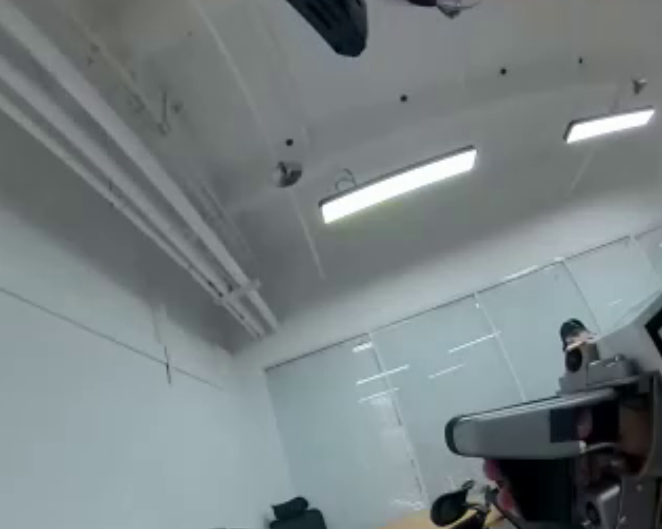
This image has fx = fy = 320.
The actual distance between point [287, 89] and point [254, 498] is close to 2.92 meters.
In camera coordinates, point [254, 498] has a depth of 1.93 meters.
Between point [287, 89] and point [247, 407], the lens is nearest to point [287, 89].
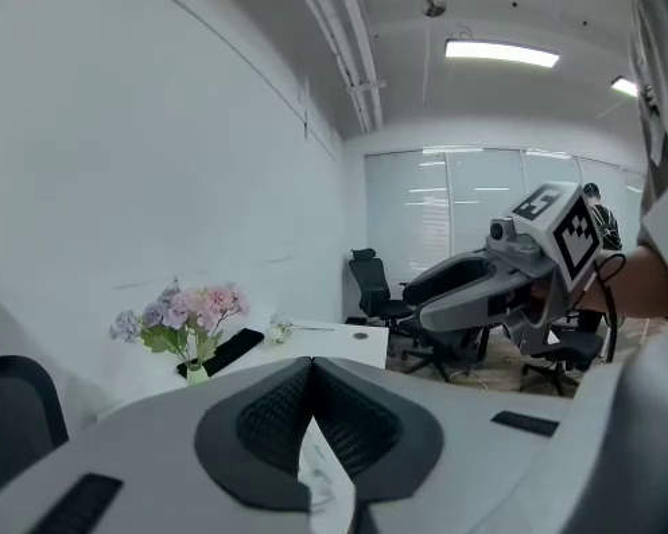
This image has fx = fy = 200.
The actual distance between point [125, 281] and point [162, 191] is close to 0.29 meters.
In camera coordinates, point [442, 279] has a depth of 0.22 meters.
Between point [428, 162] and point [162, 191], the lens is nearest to point [162, 191].
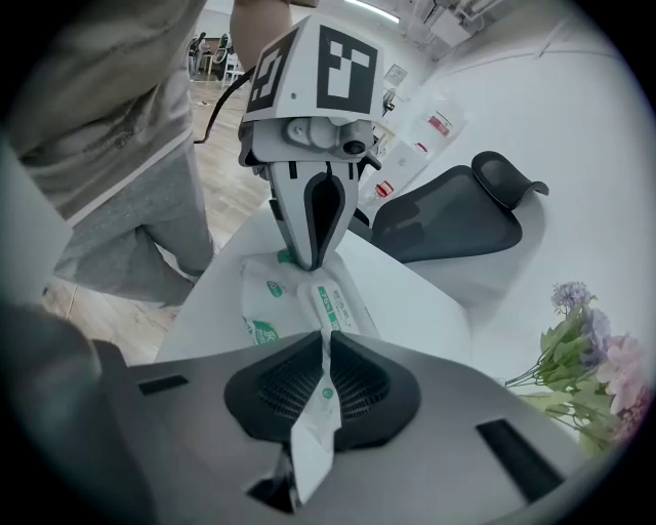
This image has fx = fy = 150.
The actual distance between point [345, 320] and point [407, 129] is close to 1.32 meters.
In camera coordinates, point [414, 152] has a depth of 0.89 meters.
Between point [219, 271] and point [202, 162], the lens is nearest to point [219, 271].
